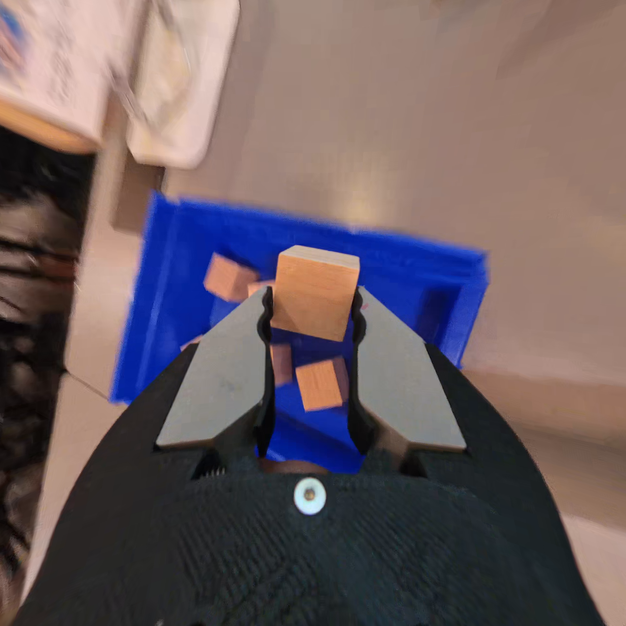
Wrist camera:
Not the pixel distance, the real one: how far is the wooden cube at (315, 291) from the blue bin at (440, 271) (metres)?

0.108 metres

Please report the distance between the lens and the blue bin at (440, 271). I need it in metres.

0.185 metres

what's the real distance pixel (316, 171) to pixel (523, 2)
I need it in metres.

0.214 metres

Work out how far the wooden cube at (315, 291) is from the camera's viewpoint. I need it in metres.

0.126 metres

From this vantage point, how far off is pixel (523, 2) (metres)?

0.221 metres

